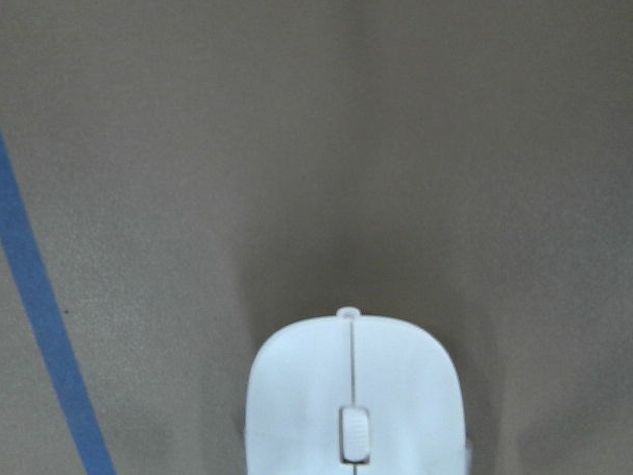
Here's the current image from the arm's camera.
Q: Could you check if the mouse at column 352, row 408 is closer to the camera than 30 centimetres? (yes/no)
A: yes
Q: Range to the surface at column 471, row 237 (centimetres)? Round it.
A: It's 13 centimetres away.
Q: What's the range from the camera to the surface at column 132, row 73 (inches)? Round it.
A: I'd say 5 inches.
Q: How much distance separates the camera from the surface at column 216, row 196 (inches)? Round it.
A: It's 5 inches away.
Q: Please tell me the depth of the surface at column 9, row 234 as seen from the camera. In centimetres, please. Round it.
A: Roughly 14 centimetres from the viewpoint.
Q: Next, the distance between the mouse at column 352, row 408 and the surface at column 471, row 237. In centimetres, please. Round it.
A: About 6 centimetres apart.
